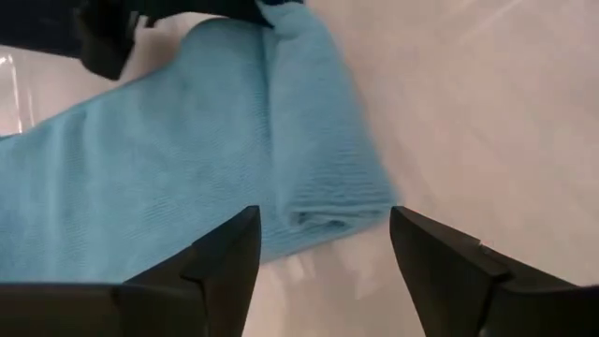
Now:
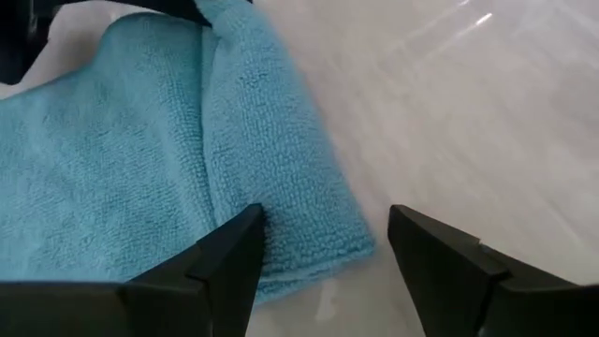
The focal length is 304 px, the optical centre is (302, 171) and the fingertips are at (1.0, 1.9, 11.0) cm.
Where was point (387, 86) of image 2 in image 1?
[420, 79]
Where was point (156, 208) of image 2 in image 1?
[233, 174]
